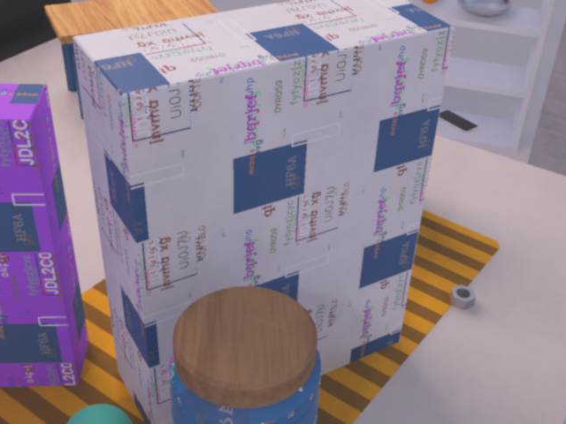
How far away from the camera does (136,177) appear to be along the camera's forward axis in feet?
1.09

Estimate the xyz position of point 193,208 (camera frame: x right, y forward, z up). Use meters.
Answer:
(-0.042, 0.359, 0.002)

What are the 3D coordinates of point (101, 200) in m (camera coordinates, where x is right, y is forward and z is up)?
(-0.094, 0.394, 0.006)

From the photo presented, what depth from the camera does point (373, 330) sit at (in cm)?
49.1

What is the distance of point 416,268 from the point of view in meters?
0.58

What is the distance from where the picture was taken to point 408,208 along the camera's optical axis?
1.446ft

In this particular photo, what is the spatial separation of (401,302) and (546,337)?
0.12m

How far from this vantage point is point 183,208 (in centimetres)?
35.6

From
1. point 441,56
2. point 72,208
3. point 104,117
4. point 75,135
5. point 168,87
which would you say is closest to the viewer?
point 168,87

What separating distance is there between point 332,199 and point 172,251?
0.299 ft

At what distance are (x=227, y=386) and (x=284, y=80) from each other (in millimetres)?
138

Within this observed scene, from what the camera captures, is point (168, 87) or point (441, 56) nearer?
point (168, 87)

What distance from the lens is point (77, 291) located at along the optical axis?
1.546 feet

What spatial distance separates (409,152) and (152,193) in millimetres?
150

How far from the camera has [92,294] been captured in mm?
544

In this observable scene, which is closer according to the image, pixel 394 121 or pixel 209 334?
pixel 209 334

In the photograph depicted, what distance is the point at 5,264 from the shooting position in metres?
0.42
